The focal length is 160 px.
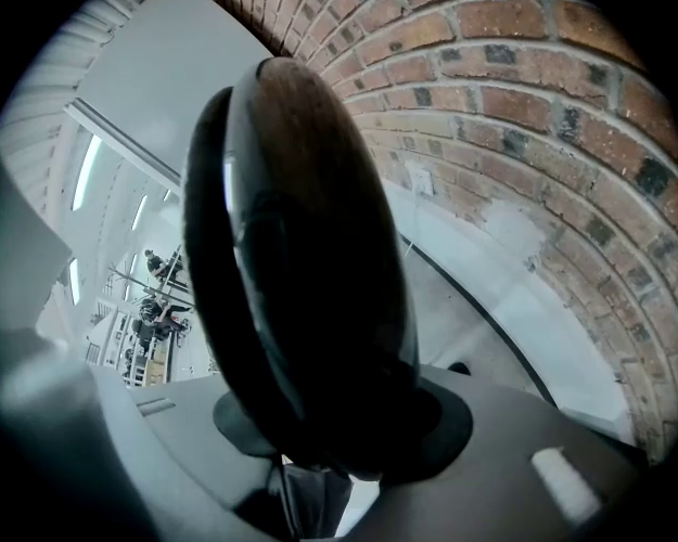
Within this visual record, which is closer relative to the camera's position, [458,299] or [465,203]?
[465,203]

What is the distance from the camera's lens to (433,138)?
0.28 metres

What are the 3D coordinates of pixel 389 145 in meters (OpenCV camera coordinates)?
(0.146, -0.367, 0.402)

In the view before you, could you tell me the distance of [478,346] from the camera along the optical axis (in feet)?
1.61

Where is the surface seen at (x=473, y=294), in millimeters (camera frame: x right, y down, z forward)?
(519, 86, 521)

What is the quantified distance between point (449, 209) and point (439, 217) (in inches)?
2.58

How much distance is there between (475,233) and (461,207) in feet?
0.28

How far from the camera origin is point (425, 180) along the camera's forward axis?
15.54 inches

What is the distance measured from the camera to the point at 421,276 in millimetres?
708

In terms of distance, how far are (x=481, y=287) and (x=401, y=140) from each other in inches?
21.01

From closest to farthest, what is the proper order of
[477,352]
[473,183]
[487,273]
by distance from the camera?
1. [473,183]
2. [487,273]
3. [477,352]

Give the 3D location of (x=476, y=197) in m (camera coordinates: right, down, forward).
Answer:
(0.310, -0.169, 0.288)

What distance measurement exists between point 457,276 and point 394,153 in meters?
0.50

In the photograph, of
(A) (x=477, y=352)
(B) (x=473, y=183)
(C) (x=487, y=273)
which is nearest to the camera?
(B) (x=473, y=183)

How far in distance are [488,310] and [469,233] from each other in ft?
1.08

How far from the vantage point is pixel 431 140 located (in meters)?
0.28

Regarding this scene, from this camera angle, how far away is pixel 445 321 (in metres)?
0.60

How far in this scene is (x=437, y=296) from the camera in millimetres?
645

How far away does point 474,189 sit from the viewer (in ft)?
0.91

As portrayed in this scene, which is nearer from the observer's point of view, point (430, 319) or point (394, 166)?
point (394, 166)

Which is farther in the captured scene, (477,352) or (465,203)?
(477,352)

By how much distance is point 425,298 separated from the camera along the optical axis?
0.67 m

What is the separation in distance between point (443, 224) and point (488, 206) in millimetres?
196
